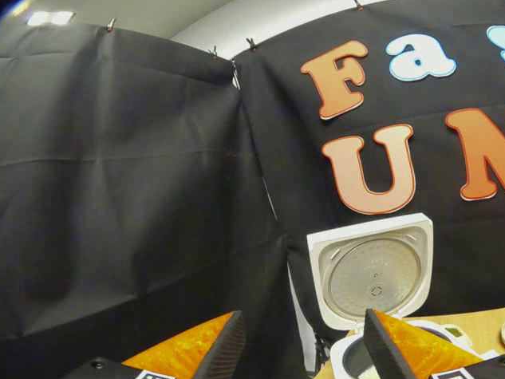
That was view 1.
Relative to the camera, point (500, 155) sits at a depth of 45.1 cm.
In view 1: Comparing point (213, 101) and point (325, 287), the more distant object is point (213, 101).
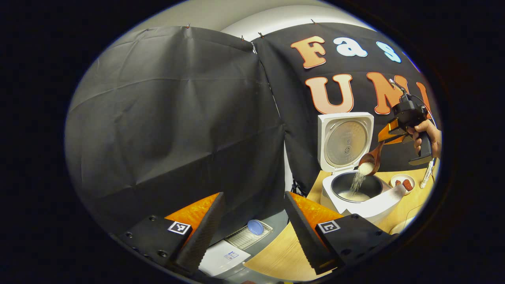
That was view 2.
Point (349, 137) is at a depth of 35.5 cm.
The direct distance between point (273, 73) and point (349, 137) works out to 84.2 cm.
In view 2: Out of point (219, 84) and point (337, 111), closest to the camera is point (219, 84).
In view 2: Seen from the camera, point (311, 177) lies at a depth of 97.8 cm.
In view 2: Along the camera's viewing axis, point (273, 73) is 88.6 cm out.
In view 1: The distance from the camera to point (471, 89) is 49.2 cm.
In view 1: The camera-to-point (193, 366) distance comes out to 7.9 cm.
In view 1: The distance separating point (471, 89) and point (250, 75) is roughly 95.9 cm.
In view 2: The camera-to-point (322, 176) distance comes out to 71.0 cm.
